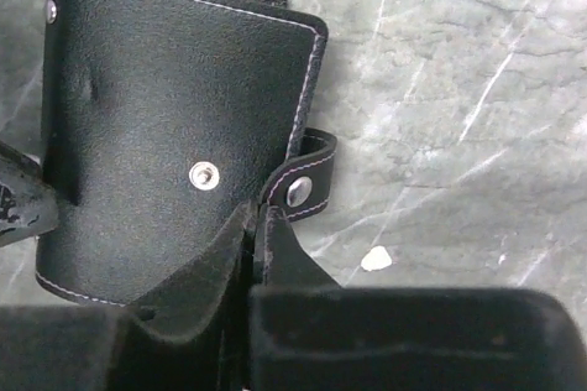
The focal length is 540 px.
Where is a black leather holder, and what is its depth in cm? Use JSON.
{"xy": [183, 53], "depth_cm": 15.0}
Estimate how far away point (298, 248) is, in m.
0.108
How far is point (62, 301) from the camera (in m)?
0.197
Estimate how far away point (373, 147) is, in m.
0.177
